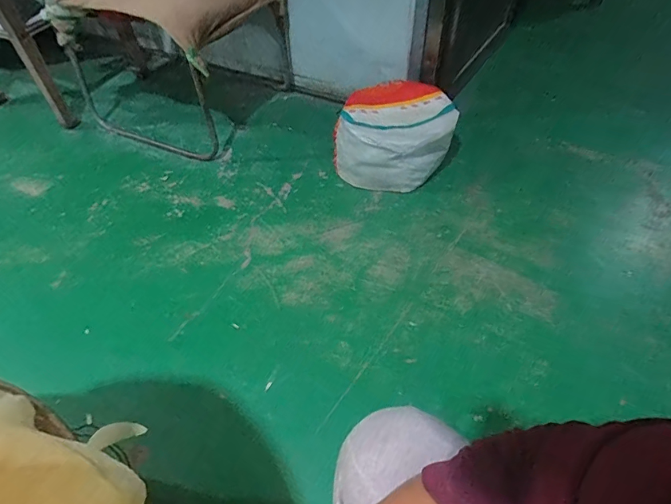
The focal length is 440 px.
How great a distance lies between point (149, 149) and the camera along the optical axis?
4.603ft

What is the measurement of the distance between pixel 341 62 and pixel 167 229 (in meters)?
0.783

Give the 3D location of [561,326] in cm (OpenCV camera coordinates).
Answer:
(49.2, 16.3, 96.1)

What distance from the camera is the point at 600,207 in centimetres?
112.9

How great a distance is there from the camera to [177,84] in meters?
1.798

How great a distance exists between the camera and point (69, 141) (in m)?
1.468

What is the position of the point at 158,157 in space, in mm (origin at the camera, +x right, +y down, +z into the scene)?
(-552, -294, 1376)

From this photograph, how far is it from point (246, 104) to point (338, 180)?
64.8 centimetres

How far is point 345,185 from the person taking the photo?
4.322 ft

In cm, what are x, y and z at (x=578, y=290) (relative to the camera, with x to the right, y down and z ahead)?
(55.6, 8.8, 101.1)

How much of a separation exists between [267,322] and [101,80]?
132.9 cm

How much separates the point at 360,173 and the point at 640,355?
2.601 feet

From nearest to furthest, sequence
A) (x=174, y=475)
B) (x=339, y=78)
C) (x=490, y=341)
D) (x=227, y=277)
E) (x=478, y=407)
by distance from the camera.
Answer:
(x=174, y=475), (x=478, y=407), (x=490, y=341), (x=227, y=277), (x=339, y=78)

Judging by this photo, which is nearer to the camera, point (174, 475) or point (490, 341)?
point (174, 475)

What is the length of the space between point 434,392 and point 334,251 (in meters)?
0.421

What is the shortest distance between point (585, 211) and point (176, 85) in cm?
156.3

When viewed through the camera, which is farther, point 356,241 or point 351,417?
point 356,241

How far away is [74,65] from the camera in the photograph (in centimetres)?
136.3

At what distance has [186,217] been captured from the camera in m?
1.248

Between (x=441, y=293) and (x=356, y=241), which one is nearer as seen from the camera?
(x=441, y=293)

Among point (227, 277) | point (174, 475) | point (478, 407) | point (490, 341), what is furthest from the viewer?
point (227, 277)

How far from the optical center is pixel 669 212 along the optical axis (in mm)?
1155

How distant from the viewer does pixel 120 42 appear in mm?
1642
